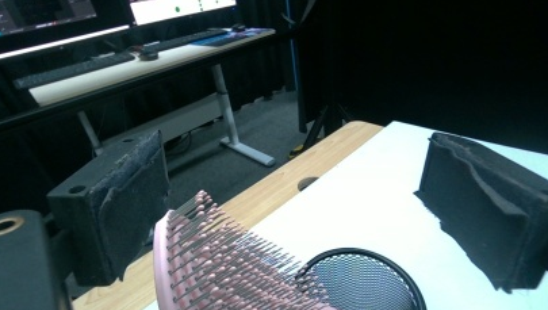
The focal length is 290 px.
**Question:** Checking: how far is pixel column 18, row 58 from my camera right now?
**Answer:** That's 1.138 m.

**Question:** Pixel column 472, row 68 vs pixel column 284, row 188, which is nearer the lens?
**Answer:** Pretty sure it's pixel column 284, row 188.

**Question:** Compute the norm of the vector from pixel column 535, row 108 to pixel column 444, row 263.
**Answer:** I get 0.940 m.

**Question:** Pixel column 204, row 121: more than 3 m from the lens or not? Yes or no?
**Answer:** No.

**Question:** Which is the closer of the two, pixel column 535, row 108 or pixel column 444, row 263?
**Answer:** Pretty sure it's pixel column 444, row 263.

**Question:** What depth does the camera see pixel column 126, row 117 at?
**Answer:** Around 1.774 m.

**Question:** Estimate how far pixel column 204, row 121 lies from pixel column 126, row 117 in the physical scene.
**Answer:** My estimate is 0.468 m.

